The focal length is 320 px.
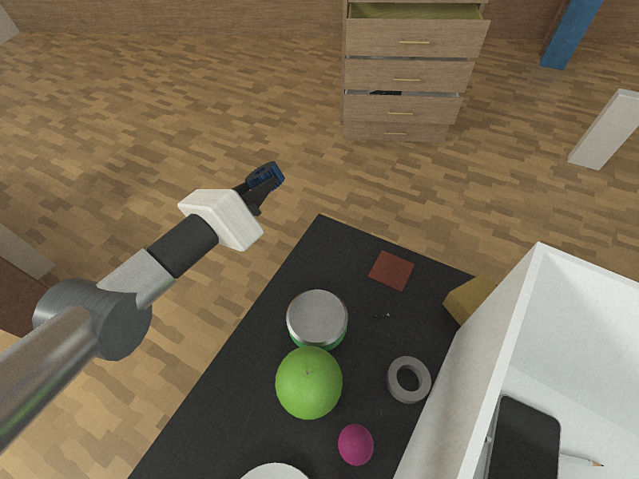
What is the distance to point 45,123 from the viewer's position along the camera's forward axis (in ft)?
6.35

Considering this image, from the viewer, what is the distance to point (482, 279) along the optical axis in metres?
0.46

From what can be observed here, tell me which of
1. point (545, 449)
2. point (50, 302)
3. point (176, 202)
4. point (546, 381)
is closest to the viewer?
point (50, 302)

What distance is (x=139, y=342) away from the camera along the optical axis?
309 mm

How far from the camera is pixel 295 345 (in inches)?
17.61

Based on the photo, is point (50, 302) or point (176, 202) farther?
point (176, 202)

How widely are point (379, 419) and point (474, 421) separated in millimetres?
221

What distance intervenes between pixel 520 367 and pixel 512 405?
0.163 feet

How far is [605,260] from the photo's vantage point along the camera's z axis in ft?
4.12

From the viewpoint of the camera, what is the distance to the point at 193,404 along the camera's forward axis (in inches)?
16.01

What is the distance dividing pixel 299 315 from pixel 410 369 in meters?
0.16

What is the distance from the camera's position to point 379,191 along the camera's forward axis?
59.59 inches

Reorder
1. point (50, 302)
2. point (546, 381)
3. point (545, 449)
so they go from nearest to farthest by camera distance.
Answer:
1. point (50, 302)
2. point (545, 449)
3. point (546, 381)

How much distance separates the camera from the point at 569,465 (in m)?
0.36

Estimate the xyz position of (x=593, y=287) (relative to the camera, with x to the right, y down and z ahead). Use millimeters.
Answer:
(228, 40, 266)

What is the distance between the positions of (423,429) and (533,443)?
0.468 feet

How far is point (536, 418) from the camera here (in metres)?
0.38

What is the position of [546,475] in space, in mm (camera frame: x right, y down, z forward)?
(246, 256, 345)

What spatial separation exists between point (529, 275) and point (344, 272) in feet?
0.95

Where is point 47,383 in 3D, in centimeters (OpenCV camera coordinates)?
(-17.9, 9.5, 21.0)

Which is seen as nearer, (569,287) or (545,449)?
(569,287)

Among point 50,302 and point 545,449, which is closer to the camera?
point 50,302

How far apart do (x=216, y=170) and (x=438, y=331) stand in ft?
4.79
